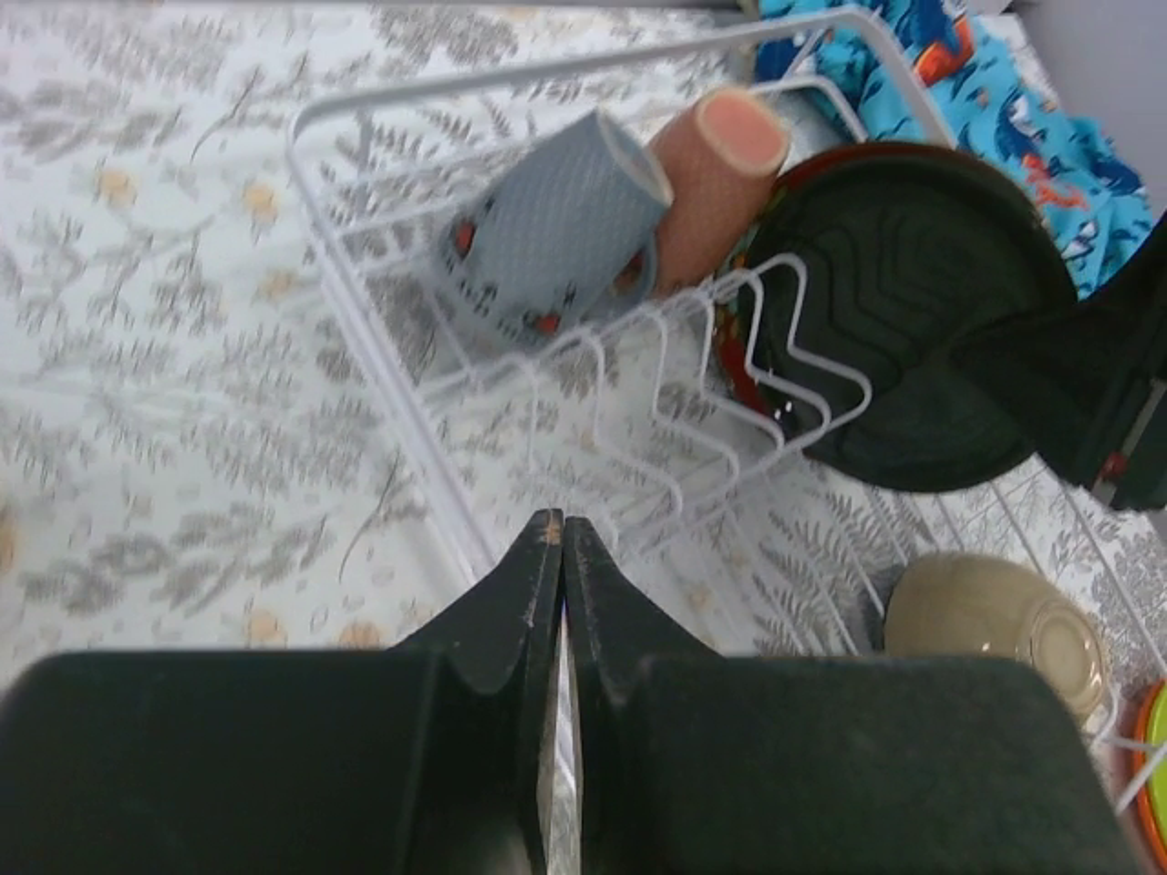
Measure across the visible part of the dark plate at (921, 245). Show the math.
True span ≈ 16.1 cm
Edges: (868, 145), (977, 482)
Span in the image = √((977 − 868)² + (482 − 145)²) = 354 px
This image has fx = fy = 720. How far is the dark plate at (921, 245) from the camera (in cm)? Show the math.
Depth = focal length × true span / span in the image = 720 × 16.1 / 354 = 32.7 cm
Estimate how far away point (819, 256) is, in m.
0.335
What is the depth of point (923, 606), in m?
0.358
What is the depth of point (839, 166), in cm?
33.0
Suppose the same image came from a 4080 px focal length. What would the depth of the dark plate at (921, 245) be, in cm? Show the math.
Depth = focal length × true span / span in the image = 4080 × 16.1 / 354 = 185.6 cm
